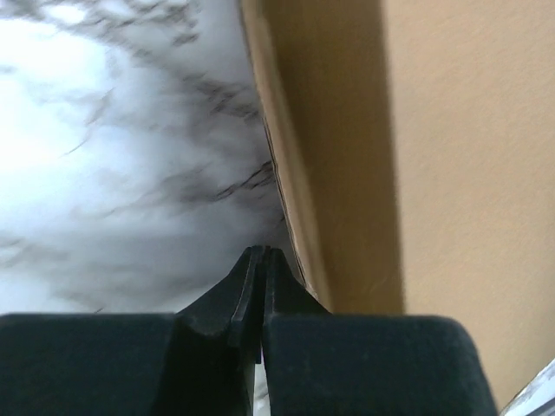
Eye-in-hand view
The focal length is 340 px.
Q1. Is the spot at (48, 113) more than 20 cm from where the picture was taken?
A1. no

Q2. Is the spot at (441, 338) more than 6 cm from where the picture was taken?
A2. no

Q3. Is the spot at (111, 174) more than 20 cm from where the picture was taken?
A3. no

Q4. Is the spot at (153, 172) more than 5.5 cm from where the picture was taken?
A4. yes

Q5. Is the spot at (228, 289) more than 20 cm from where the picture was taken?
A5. no

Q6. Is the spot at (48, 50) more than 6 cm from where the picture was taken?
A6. yes

